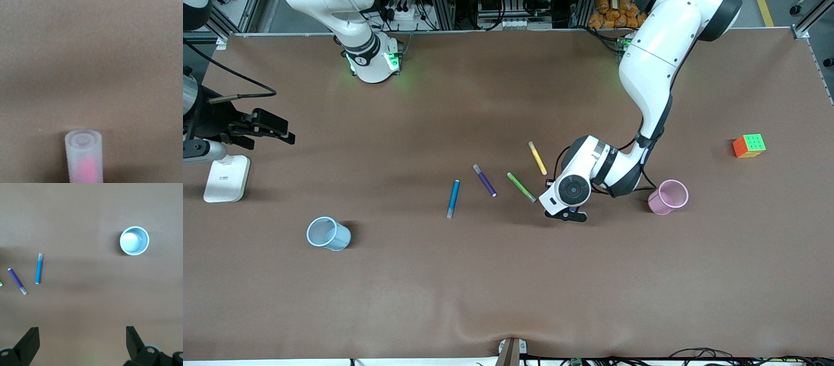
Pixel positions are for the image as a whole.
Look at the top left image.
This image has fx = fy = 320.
distance from camera to the surface at x=20, y=112 in mm? Number only.
Answer: 136
Depth reading at the surface at x=116, y=146 in mm? Number only.
Answer: 142
how much further back is the surface at x=40, y=158 compared to the surface at x=129, y=68
Use mm. Number only.
Answer: 23
Is the surface at x=35, y=171 or the surface at x=128, y=71 the nearer one?
Answer: surface at x=128, y=71
Depth to the surface at x=84, y=102, please. Use mm. Number only.
Answer: 133
